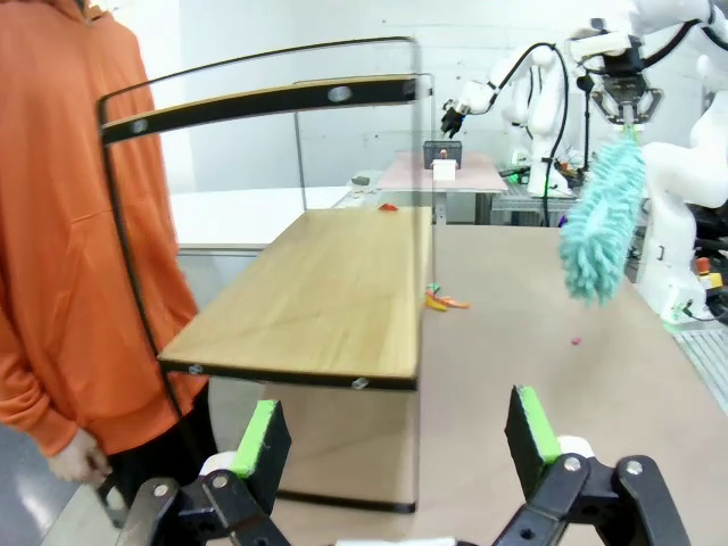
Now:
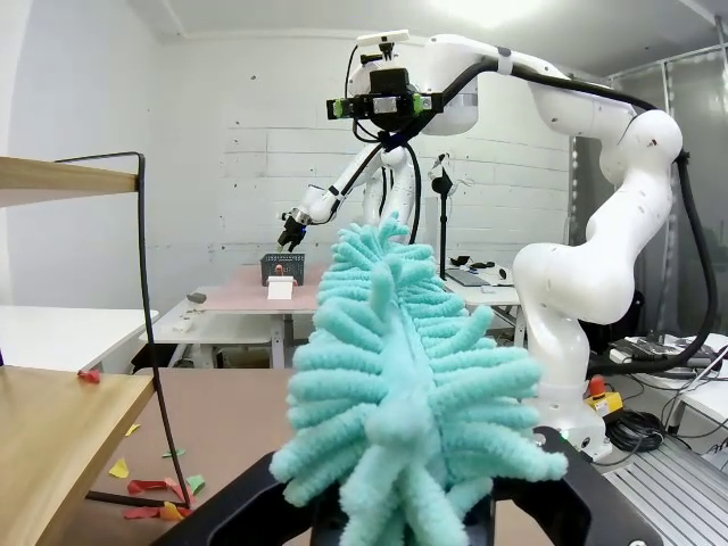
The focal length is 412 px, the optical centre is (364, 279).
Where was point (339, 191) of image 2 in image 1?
[496, 86]
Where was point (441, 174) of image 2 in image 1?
[585, 74]
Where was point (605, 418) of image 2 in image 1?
[707, 290]
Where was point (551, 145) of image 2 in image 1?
[684, 51]
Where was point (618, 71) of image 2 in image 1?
out of view
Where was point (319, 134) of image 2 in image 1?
[463, 30]
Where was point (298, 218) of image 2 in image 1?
[459, 109]
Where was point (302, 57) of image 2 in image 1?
out of view
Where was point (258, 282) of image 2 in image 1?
[421, 166]
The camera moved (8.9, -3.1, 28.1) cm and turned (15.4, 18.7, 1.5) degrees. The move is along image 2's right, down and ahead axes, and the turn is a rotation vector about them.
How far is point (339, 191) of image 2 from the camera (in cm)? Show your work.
Same point in image 1: (496, 86)
Lens distortion: too large to triangulate
Estimated depth ≈ 174.5 cm
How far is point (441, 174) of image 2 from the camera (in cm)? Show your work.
Same point in image 1: (585, 74)
Lens distortion: too large to triangulate
Estimated depth ≈ 207.8 cm
